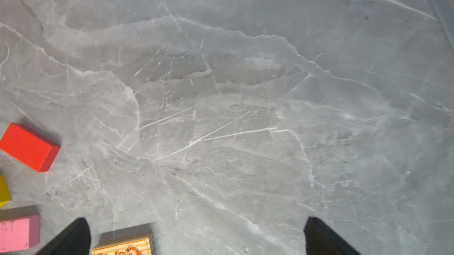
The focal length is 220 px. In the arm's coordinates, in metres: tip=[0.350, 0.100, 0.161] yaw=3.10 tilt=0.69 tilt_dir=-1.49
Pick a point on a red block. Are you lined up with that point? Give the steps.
Red block: pixel (31, 148)
Going straight down, the gripper lands at: (208, 185)
Gap right in the picture ≈ -0.197 m
Gap up in the picture ≈ 0.037 m
Picture right, in the arm's axes = (cos(yaw), sin(yaw)) = (cos(3.10), sin(3.10)) = (-0.999, 0.042)
Picture up, in the arm's axes = (-sin(yaw), cos(yaw)) = (-0.042, -0.999)
Move = gap right × picture right + gap up × picture up = -0.197 × (-0.999, 0.042) + 0.037 × (-0.042, -0.999) = (0.195, -0.045) m
New position = tip + move = (0.350, 0.100) + (0.195, -0.045) = (0.545, 0.055) m
Distance to move = √(0.195² + (-0.045)²) = 0.200 m
Lined up (within 0.02 m)? 0.200 ≥ 0.02, so no
